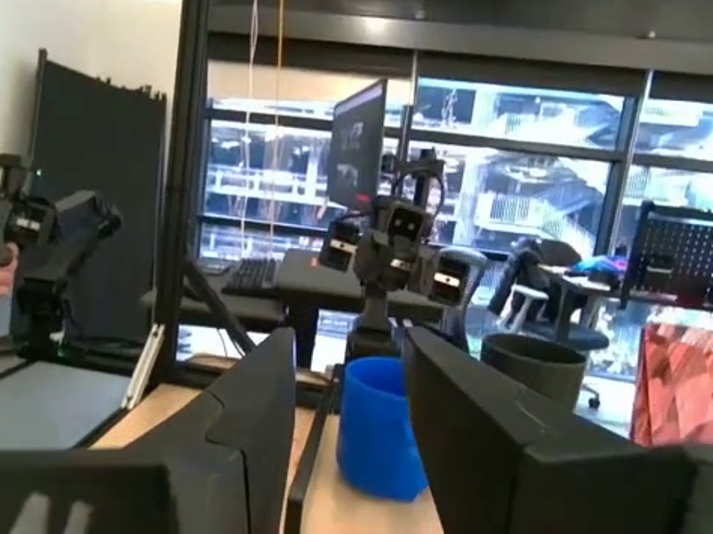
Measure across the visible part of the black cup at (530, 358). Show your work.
Actual size ≈ 7.9 cm
Opposite edges: (486, 337), (581, 384)
Apparent size = √((581 − 486)² + (384 − 337)²) = 106 px
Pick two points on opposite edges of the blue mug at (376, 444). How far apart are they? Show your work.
Actual size ≈ 10.9 cm
Opposite edges: (359, 360), (387, 497)
Apparent size = √((387 − 359)² + (497 − 360)²) = 140 px
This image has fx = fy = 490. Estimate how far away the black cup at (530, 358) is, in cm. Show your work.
Depth = focal length × actual size / apparent size = 490 × 7.9 / 106 = 36.5 cm
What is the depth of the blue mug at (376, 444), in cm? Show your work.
Depth = focal length × actual size / apparent size = 490 × 10.9 / 140 = 38.1 cm
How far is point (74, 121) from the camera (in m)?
3.191
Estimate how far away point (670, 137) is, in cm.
380.9
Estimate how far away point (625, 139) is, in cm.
385.5
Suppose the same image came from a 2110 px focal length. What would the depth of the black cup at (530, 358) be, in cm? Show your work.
Depth = focal length × actual size / apparent size = 2110 × 7.9 / 106 = 157.3 cm
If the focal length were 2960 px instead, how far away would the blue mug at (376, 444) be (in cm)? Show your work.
Depth = focal length × actual size / apparent size = 2960 × 10.9 / 140 = 230.5 cm
